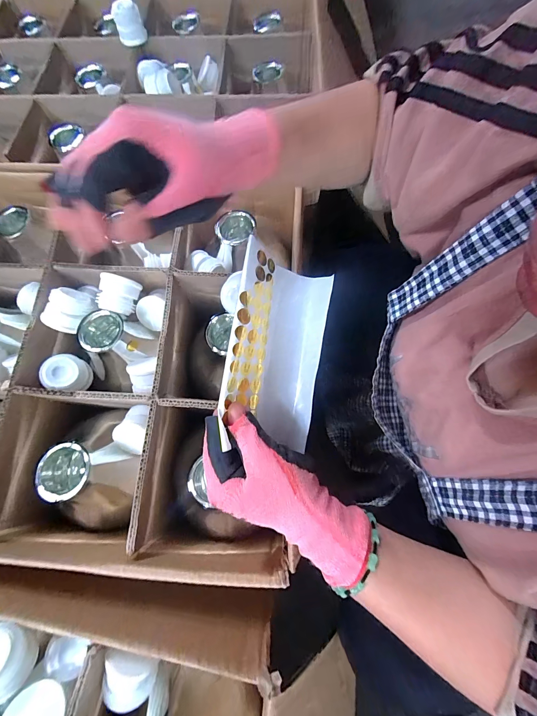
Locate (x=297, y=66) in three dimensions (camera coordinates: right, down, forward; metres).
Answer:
(0.051, -0.514, 0.513)

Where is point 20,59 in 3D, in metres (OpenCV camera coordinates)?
(-0.445, -0.536, 0.521)

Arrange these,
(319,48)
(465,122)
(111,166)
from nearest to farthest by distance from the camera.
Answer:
(111,166) → (465,122) → (319,48)

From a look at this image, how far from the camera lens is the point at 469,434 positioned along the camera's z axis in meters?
0.23

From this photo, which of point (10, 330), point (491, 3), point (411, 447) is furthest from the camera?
point (491, 3)

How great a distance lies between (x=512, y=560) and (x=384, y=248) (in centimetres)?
46.4

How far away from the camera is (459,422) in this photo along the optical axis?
23.7cm

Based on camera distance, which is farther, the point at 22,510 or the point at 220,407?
the point at 22,510

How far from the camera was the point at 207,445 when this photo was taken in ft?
0.69

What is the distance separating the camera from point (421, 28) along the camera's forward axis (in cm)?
130.8

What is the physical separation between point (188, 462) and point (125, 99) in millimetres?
540

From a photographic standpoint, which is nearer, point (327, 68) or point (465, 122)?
point (465, 122)

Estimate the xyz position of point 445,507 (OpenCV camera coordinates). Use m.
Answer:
(0.143, 0.121, 0.235)

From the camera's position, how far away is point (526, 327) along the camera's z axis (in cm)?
19.0

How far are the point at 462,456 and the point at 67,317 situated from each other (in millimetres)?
404

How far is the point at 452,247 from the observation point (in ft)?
0.75

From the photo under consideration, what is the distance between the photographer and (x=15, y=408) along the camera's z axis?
0.29 m

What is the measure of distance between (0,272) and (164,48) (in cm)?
45.9

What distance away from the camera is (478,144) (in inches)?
7.61

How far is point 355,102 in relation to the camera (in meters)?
0.26

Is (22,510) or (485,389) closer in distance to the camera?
(485,389)

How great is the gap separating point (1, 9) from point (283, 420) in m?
0.88

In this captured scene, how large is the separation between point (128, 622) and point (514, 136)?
44.6 centimetres
